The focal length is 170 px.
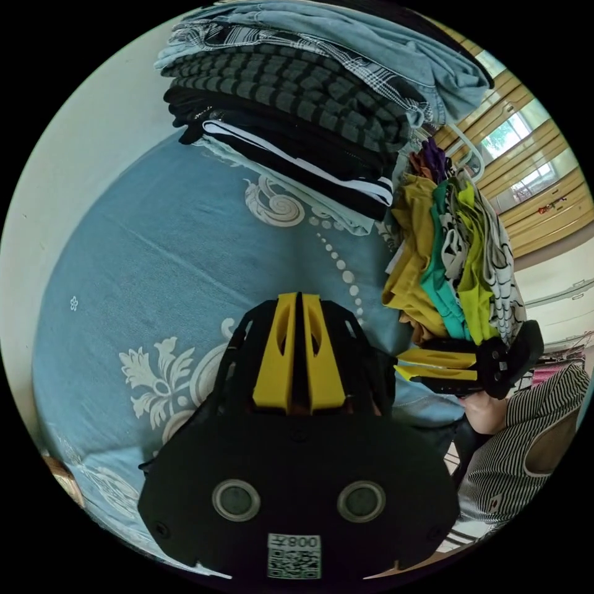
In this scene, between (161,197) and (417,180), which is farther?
(417,180)

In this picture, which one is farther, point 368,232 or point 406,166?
point 406,166

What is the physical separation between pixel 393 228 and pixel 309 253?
22.8 cm

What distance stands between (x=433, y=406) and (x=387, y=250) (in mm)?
381

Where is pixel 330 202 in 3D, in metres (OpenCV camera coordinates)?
(0.052, -0.179, 0.279)

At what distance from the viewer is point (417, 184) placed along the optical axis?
1.062 ft

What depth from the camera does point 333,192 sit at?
26.4cm

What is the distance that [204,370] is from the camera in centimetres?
20.8

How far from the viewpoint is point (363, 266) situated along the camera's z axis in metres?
0.308

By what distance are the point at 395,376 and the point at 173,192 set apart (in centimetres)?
54.1

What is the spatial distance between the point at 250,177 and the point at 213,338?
11.84 inches

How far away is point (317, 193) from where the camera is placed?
0.279 meters

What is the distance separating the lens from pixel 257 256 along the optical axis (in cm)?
25.9

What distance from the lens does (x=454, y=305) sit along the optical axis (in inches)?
8.29

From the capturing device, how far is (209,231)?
0.801 ft

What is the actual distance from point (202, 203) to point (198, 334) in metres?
0.222

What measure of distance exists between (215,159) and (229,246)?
0.229 metres

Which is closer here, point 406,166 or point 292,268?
point 292,268

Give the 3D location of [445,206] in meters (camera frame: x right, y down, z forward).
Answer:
(0.307, -0.202, 0.258)

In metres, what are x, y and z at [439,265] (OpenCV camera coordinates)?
(0.218, -0.057, 0.219)

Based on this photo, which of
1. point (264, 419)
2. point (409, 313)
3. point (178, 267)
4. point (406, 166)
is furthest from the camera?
point (406, 166)

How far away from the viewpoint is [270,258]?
26.4cm

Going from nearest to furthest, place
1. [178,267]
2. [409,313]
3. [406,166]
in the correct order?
[178,267]
[409,313]
[406,166]
